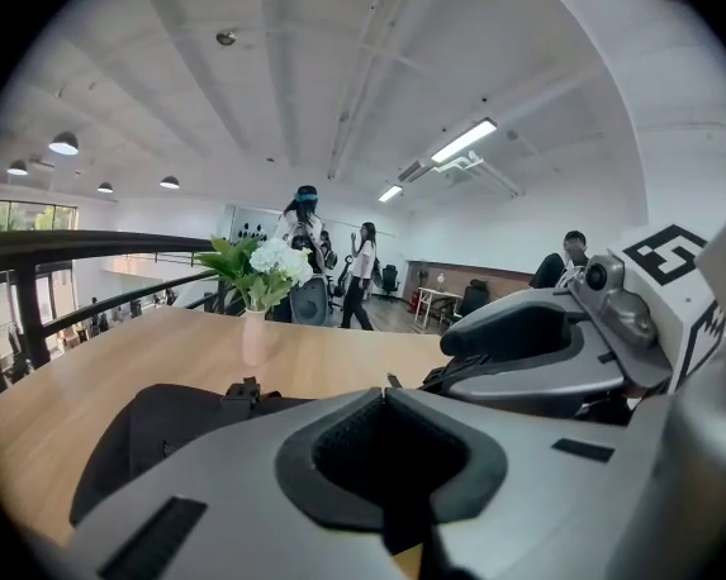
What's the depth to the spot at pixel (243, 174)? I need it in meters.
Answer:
4.432 m
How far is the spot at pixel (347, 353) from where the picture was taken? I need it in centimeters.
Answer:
53.8 cm
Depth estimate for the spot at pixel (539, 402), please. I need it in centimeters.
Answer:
6.0 cm
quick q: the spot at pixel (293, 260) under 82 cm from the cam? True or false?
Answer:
True
